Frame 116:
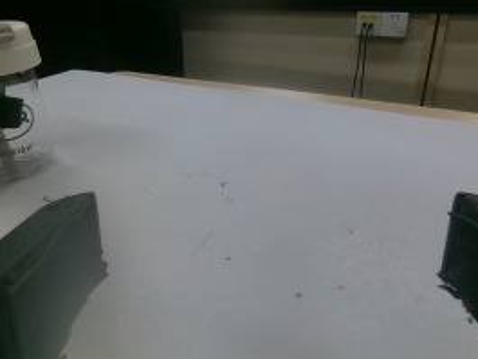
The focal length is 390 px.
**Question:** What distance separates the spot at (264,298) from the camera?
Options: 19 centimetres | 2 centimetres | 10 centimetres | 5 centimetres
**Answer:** 19 centimetres

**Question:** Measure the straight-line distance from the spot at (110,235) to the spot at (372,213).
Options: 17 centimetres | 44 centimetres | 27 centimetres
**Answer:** 17 centimetres

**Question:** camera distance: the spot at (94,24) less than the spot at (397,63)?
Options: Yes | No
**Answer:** Yes

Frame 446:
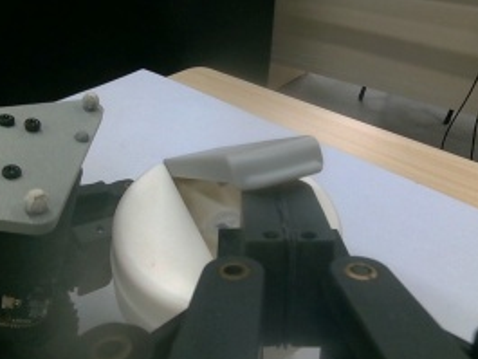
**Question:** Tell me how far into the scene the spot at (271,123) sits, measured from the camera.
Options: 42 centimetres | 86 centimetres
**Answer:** 42 centimetres

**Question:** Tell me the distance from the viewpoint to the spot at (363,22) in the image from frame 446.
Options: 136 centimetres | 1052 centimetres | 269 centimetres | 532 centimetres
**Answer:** 136 centimetres

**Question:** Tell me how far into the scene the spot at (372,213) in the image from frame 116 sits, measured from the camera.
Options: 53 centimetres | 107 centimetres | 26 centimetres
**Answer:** 26 centimetres

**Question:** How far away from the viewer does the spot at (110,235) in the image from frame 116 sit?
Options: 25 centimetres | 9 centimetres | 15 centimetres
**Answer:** 25 centimetres

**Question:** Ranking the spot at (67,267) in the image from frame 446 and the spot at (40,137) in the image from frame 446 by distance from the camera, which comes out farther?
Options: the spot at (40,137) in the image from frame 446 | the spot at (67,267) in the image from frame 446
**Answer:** the spot at (67,267) in the image from frame 446

